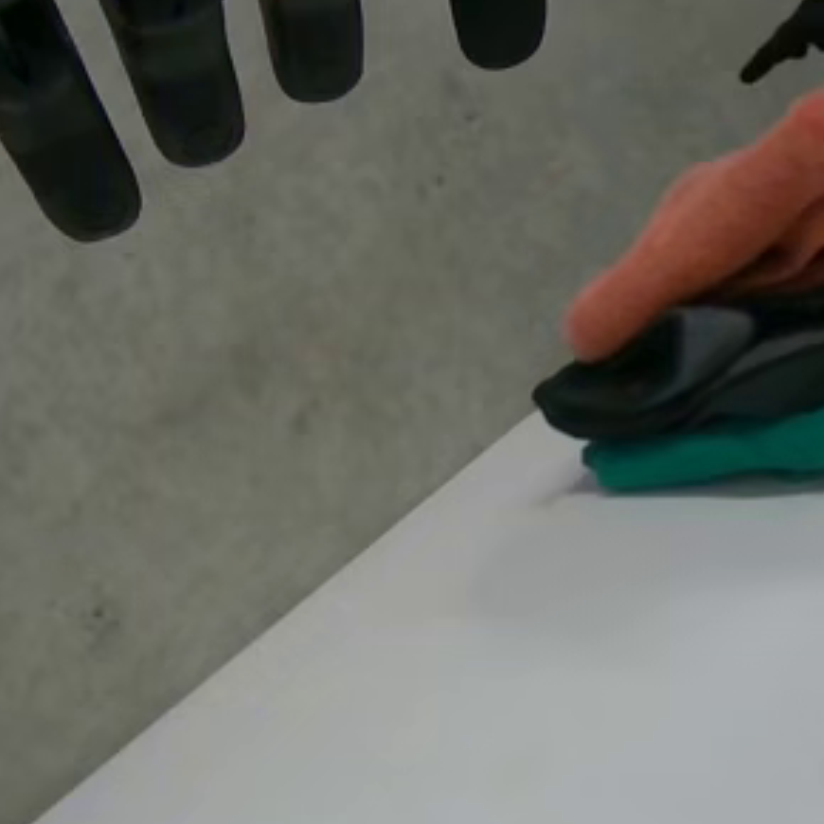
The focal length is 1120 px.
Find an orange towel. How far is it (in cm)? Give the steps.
Location: (771, 217)
Endpoints: (723, 158), (787, 291)
Size in the image = sqrt((787 - 723)**2 + (291 - 158)**2) = 148 px
Real size ~ 7.7 cm
Depth = focal length * real size / size in the image = 1120 * 7.7 / 148 = 58.3 cm
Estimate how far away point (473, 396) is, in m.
0.932
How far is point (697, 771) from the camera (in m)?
0.402
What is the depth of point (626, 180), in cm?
109.7
